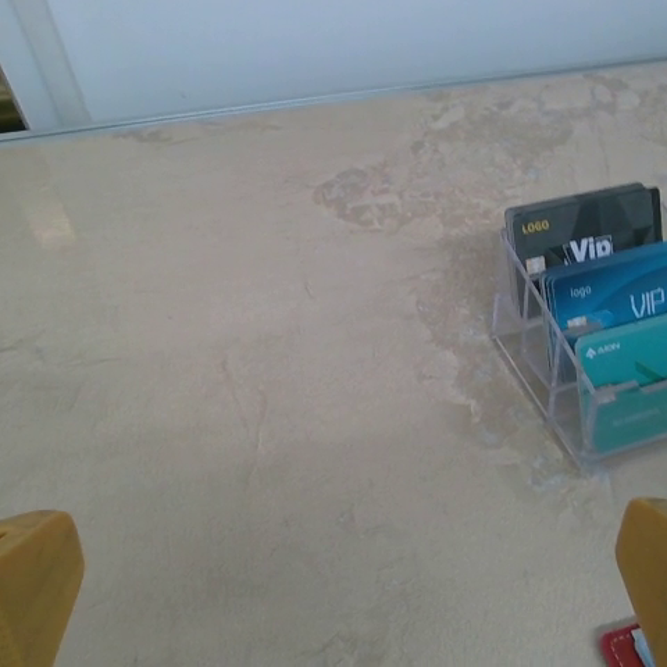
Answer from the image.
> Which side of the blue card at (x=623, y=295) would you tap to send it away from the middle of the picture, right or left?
left
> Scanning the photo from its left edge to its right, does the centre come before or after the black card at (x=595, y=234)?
before
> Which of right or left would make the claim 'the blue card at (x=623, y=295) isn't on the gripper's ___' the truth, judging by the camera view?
left
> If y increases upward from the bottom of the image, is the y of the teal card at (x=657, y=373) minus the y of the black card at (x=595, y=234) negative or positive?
negative
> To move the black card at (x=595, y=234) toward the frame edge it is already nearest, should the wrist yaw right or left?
left
